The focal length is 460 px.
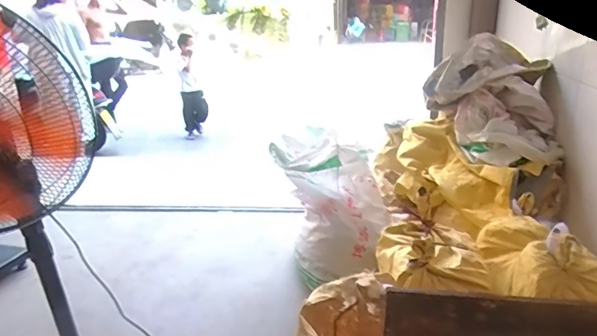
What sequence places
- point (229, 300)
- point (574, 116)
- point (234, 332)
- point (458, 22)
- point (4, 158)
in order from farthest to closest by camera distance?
point (458, 22)
point (229, 300)
point (234, 332)
point (574, 116)
point (4, 158)

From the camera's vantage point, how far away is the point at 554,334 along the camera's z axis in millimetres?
395

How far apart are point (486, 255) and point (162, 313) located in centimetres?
129.8

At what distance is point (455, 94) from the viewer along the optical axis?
166.4 centimetres

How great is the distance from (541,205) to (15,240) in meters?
2.556

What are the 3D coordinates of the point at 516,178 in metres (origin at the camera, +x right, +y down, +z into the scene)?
(0.639, 0.031, 1.343)

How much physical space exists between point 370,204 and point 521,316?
4.678 feet

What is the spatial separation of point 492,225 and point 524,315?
882 millimetres

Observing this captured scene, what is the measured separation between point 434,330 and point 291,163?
142.4 cm

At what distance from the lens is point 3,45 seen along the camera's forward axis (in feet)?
3.793

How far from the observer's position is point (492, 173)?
135.8 cm

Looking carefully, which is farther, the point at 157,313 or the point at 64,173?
the point at 157,313

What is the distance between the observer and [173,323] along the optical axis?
1.816 m

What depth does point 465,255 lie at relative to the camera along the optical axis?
1.066m

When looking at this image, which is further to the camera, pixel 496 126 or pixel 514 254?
pixel 496 126

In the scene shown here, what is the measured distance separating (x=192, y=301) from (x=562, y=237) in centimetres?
145.5

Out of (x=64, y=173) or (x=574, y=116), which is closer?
(x=64, y=173)

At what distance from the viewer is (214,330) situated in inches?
70.33

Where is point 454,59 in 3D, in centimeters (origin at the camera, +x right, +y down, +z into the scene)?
(53.9, -37.5, 158.8)

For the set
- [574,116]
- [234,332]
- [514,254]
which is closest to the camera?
[514,254]

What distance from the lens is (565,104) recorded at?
1464 millimetres

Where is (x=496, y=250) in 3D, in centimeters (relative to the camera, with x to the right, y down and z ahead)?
(51.6, 21.4, 119.5)

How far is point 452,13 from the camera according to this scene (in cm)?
232.3
